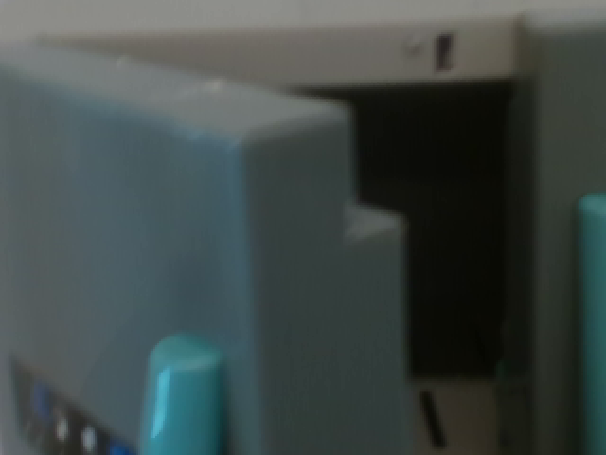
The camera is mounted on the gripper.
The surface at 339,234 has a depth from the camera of 254 mm.
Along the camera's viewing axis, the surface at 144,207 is 275 mm out.
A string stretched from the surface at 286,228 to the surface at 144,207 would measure 45 mm.
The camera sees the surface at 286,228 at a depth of 246 mm.
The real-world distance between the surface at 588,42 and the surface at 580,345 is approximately 90 mm.
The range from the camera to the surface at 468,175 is 407 mm.
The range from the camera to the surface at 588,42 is 331 mm.
